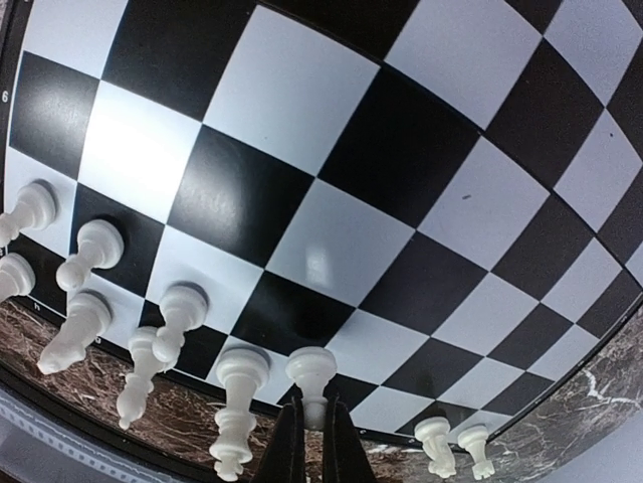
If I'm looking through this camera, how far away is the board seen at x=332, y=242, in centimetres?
about 9.5 centimetres
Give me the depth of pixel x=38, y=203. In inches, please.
about 3.2 inches
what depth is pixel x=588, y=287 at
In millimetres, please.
about 105 millimetres
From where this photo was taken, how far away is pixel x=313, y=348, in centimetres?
about 10.3 centimetres
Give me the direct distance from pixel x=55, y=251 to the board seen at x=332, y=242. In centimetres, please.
about 9.5 centimetres
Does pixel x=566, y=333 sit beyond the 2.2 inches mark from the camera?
yep
